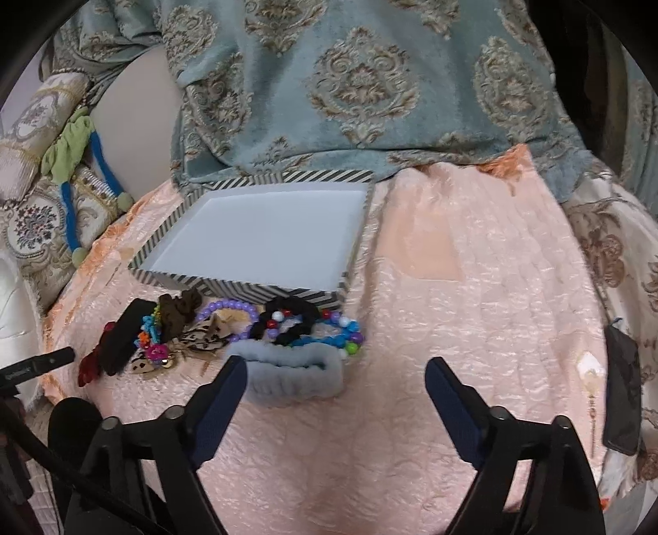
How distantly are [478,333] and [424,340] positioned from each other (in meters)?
0.051

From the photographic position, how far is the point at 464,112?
0.320 meters

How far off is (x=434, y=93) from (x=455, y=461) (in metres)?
0.510

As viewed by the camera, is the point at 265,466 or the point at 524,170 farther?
the point at 524,170

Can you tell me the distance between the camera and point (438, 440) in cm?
14.3

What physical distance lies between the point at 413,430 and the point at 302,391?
8.2 centimetres

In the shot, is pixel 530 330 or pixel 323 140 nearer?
pixel 530 330

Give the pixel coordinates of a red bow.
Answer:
(93, 366)

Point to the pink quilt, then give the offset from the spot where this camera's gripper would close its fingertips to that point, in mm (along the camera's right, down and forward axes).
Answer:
(473,329), offset (124, -4, 67)

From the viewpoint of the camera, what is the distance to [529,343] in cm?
17.3

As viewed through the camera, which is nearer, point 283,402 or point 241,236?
point 283,402

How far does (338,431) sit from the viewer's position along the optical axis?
0.160 m

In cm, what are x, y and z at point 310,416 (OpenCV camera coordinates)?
(-1.6, 9.1, 17.0)

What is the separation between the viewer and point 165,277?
0.260m

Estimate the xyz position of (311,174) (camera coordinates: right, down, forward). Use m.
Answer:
(-0.031, -0.182, 0.360)

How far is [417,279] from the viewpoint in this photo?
0.791 ft

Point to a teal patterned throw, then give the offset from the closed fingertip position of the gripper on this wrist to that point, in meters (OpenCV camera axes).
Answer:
(370, 82), offset (0.070, -0.416, 0.211)

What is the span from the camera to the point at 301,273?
27.1cm

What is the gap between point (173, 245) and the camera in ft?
1.176

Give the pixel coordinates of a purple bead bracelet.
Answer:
[230,305]

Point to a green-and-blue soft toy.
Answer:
(70, 157)

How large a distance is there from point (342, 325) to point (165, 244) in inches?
13.42

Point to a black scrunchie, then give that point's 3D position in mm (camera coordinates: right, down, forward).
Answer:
[288,317], at (-39, 23, 226)
